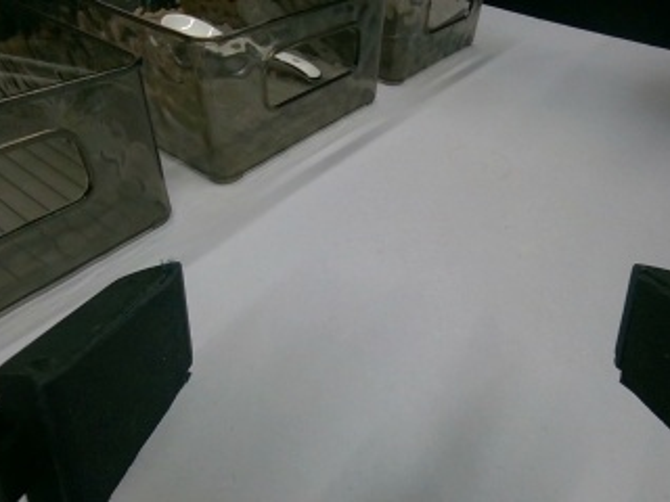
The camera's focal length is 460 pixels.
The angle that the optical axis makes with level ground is 44°.
